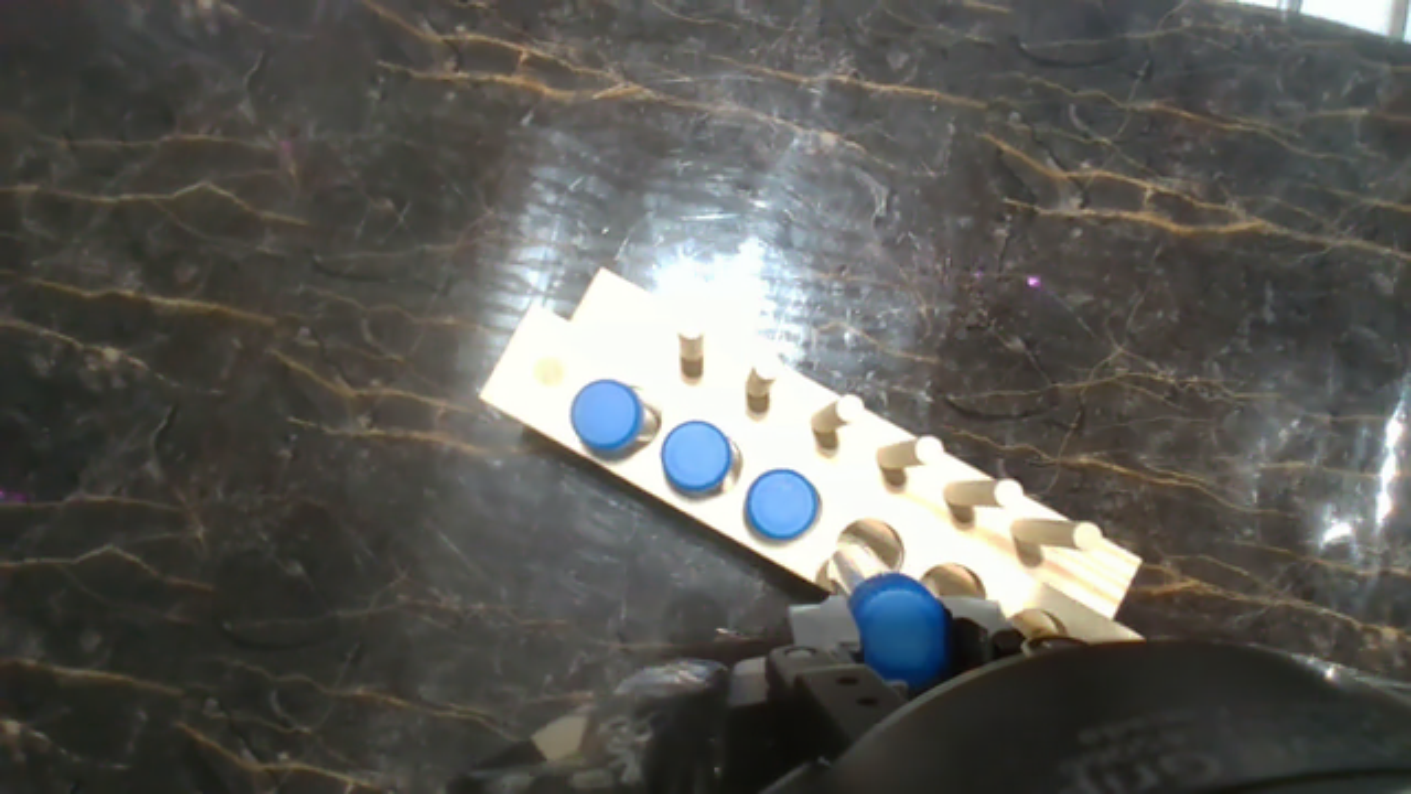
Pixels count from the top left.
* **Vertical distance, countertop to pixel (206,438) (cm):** 0.0
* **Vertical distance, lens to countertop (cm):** 39.3
